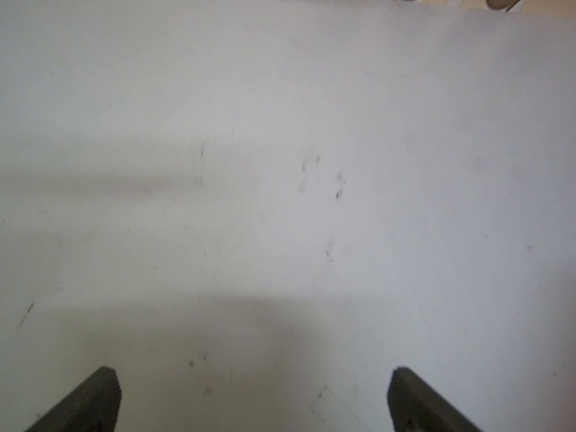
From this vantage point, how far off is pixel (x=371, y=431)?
5.0 inches.
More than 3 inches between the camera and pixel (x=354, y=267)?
Yes.
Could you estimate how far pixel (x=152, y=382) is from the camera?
4.6 inches.
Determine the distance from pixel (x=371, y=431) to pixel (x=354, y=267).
2.9 inches.
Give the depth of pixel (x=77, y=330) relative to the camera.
4.7 inches.
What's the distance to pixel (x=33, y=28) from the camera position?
8.7 inches.
